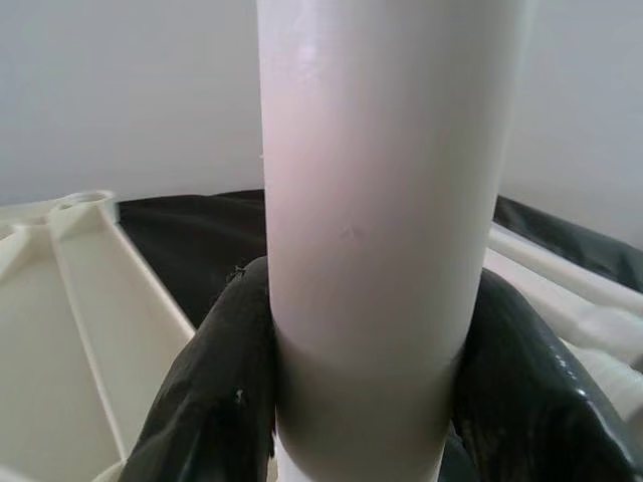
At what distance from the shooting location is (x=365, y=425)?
6.7 centimetres

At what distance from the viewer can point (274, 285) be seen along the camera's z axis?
66 millimetres

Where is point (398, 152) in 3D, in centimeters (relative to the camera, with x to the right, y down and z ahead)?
(1.0, -1.1, 5.3)

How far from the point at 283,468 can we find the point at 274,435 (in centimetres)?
1.4

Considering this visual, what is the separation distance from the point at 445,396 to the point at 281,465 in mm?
39

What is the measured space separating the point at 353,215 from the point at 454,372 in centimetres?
3.3

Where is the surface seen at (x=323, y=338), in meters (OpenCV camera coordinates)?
(0.000, 0.016, 0.062)

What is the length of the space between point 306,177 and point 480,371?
0.132 ft

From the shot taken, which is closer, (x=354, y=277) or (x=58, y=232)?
(x=354, y=277)

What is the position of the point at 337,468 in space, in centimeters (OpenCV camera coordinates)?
(0.2, 4.2, 7.2)

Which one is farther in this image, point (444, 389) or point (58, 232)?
point (58, 232)

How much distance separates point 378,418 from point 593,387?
0.032m

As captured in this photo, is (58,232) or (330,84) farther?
(58,232)

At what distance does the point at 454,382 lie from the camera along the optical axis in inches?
2.69

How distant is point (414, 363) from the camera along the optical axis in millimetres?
62

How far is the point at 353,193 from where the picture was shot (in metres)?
0.056

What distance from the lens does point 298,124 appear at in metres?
0.057

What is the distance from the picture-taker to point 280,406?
7.4 centimetres

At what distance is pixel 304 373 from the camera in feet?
0.215

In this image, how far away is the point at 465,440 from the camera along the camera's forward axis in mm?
68
